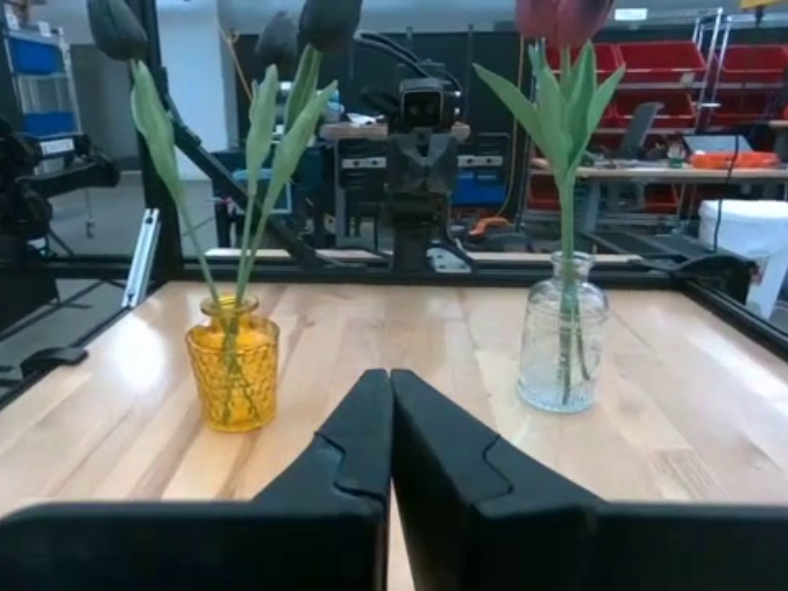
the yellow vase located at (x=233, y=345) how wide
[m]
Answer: 0.064m.
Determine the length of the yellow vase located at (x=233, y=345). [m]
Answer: 0.105m.
